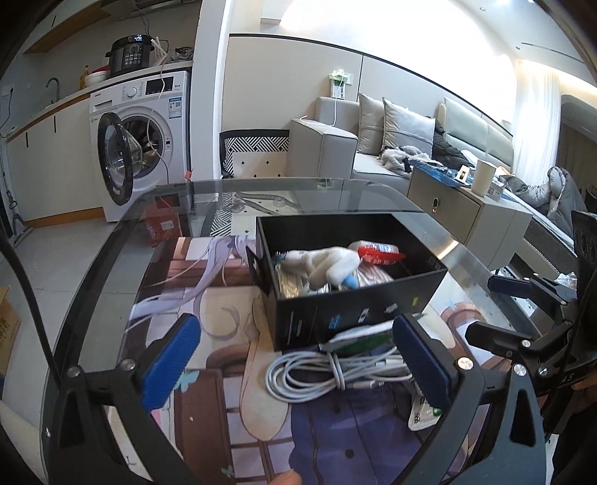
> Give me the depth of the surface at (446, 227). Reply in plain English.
From where the picture was taken, the surface at (446, 227) is about 77.4 cm away.
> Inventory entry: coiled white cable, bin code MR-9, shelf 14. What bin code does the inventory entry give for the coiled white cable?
The bin code given is MR-9.
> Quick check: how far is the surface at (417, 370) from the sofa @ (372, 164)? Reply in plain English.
As the crow flies, the surface at (417, 370) to the sofa @ (372, 164) is 134.6 cm.
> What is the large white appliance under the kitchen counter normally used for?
It is normally used for washing clothes.
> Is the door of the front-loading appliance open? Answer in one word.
Yes
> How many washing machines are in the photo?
There is one washing machine.
